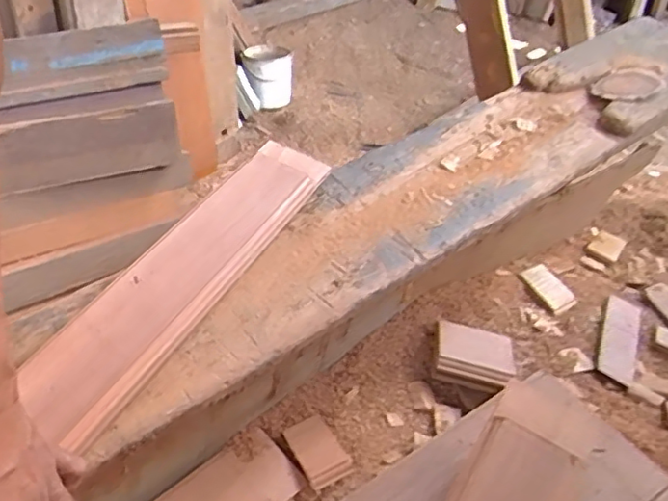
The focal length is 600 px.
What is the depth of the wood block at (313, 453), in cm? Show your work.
Endpoints: (301, 421), (335, 482)
Physical span: about 7.8 cm
Span in pixels = sqrt((335 - 301)^2 + (482 - 421)^2) = 70 px
Depth = focal length * physical span / span in pixels = 600 * 7.8 / 70 = 66.9 cm
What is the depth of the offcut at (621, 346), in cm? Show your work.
Endpoints: (626, 300), (613, 380)
Physical span: about 11.0 cm
Span in pixels = sqrt((626 - 613)^2 + (380 - 300)^2) = 81 px
Depth = focal length * physical span / span in pixels = 600 * 11.0 / 81 = 81.5 cm
